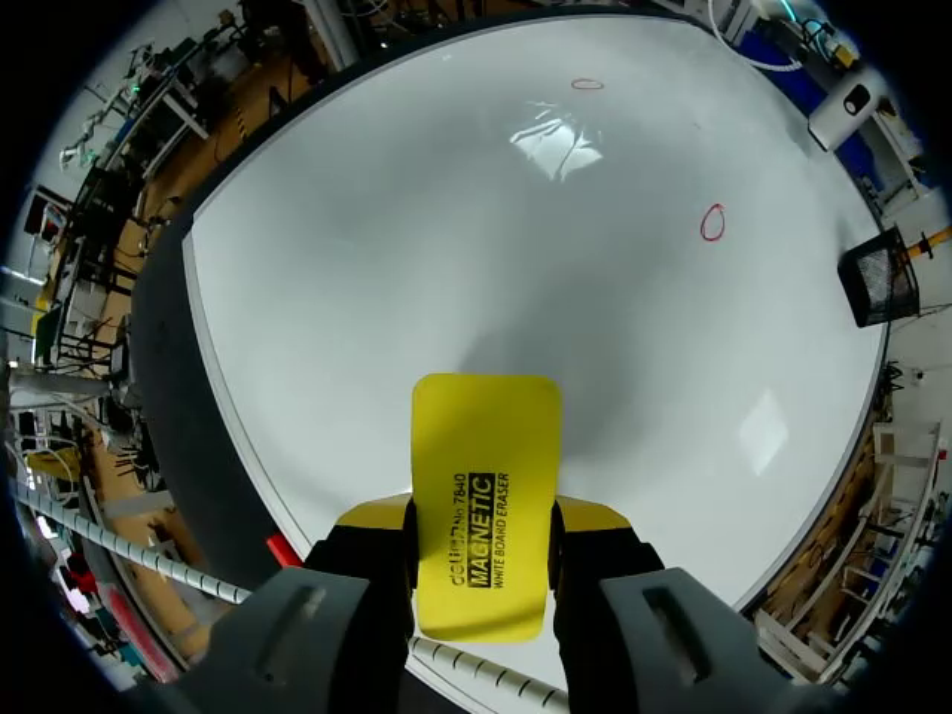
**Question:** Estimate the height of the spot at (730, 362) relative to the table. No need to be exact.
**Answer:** 0 centimeters

